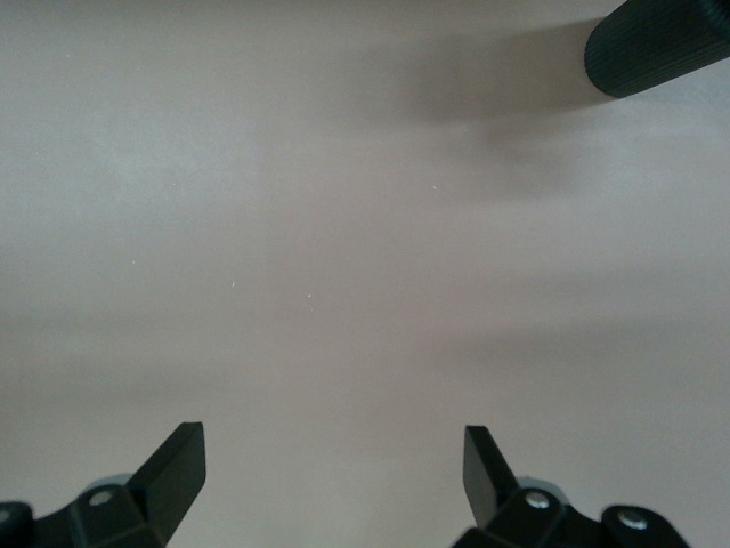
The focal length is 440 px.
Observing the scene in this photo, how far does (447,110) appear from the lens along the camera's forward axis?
1.741 feet

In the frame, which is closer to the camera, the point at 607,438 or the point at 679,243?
the point at 679,243

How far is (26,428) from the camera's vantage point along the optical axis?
0.598 m

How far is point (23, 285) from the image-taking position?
22.28 inches

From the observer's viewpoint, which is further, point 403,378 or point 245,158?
point 403,378

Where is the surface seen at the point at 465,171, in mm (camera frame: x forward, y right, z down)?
(542, 120, -128)

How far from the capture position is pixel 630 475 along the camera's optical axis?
607 millimetres

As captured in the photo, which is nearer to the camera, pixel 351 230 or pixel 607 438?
pixel 351 230

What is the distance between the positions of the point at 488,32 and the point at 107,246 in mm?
537

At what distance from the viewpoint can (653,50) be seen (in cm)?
39.3

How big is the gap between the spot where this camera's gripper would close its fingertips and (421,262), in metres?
0.412

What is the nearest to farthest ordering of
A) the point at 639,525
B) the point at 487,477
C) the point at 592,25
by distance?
the point at 639,525
the point at 487,477
the point at 592,25

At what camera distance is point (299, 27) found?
0.516 metres

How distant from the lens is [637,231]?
55.4 cm

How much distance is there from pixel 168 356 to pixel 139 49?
38.1 centimetres

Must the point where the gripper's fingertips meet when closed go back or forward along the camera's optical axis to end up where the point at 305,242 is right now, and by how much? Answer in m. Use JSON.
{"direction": "forward", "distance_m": 0.393}

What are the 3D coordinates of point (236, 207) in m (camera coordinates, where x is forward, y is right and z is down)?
(0.550, -0.164, -0.085)

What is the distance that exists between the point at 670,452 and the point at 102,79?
0.881m

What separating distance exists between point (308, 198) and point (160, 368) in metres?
0.301

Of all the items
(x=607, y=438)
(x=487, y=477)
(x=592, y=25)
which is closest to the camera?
(x=487, y=477)

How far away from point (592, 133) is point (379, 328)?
0.357 metres

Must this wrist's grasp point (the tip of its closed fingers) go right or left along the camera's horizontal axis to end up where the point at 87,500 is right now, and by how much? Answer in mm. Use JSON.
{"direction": "left", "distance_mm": 58}

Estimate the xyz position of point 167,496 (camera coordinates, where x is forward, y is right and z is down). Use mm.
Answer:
(122, -56, 61)

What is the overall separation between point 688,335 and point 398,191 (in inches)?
16.76

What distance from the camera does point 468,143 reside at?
537 millimetres

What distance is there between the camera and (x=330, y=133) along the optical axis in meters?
0.535

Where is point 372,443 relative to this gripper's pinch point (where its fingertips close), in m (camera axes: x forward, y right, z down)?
(0.437, 0.017, 0.169)
